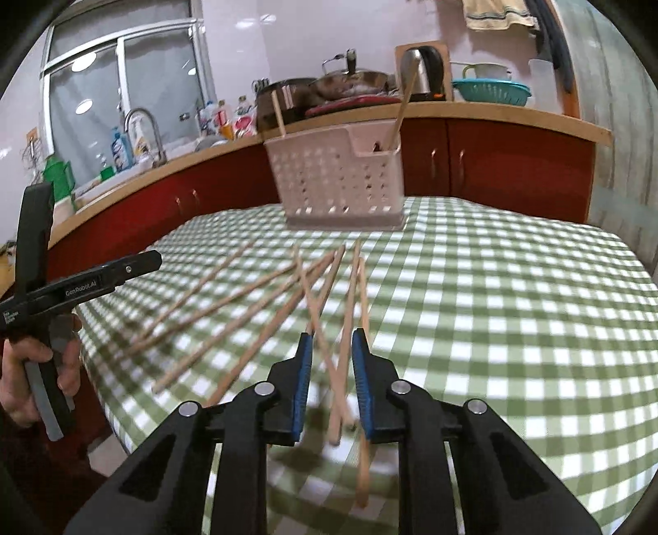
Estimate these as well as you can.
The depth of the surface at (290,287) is 10.1 in.
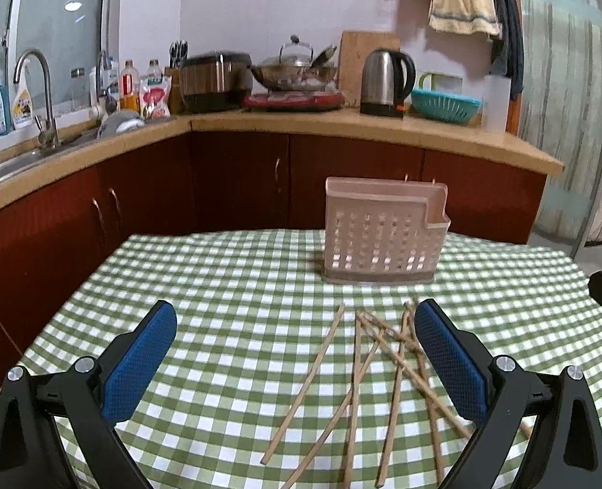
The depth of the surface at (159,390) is 10.3 in.
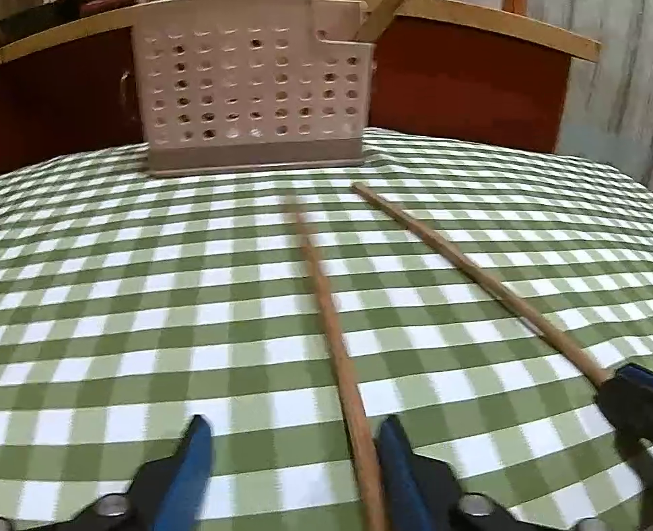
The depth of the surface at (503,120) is 24.7 in.
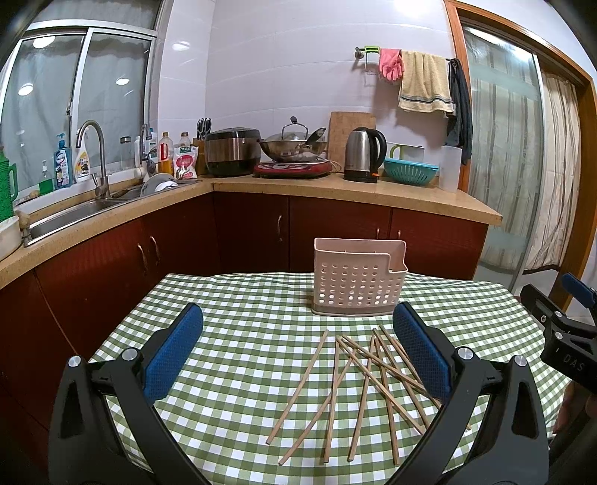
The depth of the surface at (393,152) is 37.4 in.
